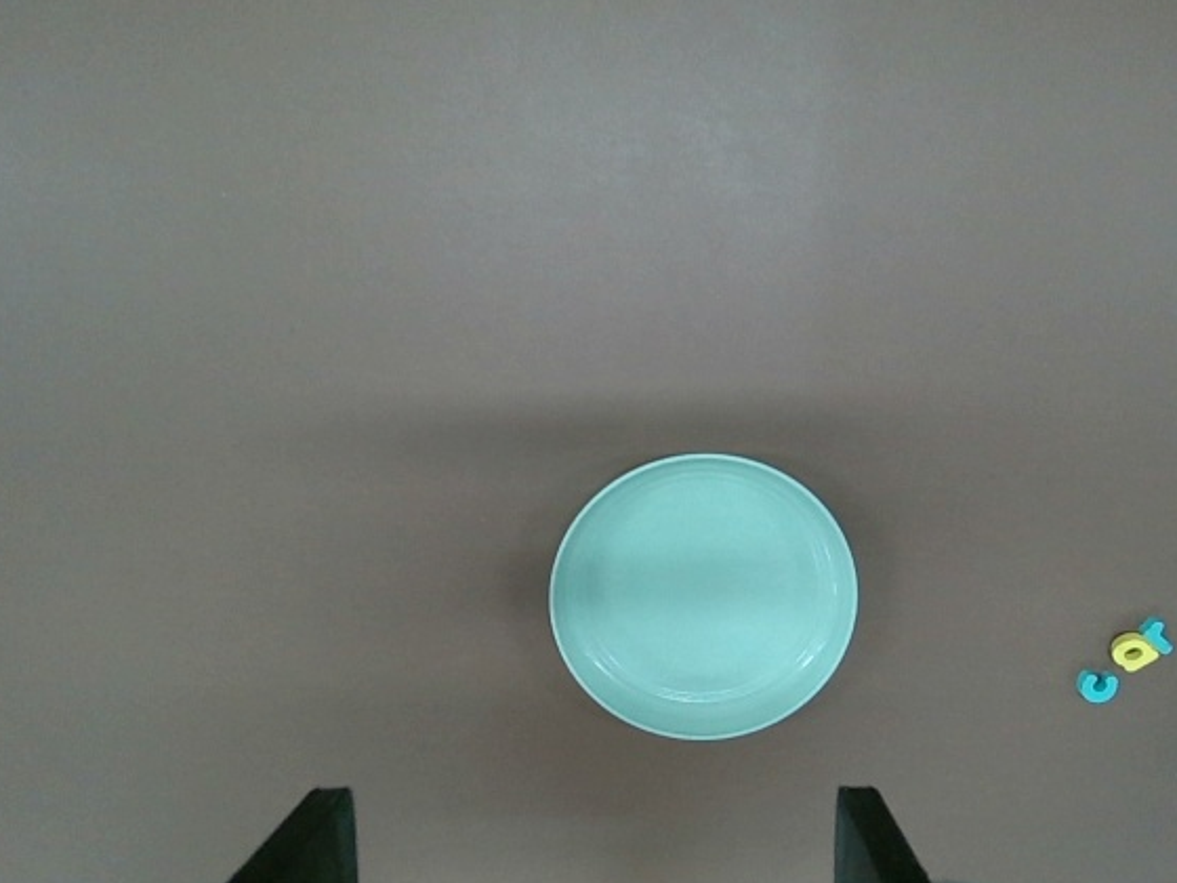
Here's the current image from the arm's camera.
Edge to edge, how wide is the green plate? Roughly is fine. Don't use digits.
One hundred ninety-six millimetres
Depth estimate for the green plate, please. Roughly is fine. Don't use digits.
Five hundred forty-three millimetres
